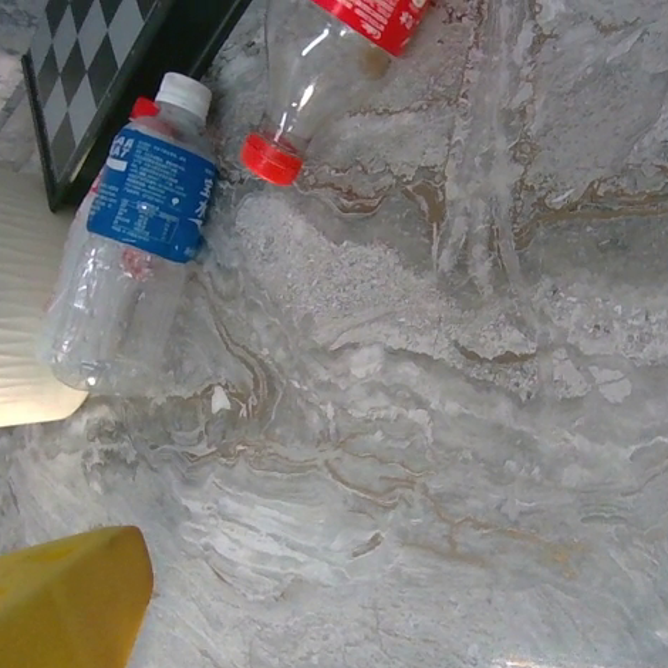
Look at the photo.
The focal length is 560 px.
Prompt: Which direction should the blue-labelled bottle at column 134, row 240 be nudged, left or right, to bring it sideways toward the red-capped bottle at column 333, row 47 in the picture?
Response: Right.

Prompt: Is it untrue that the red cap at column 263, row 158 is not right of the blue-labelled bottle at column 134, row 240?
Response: Yes.

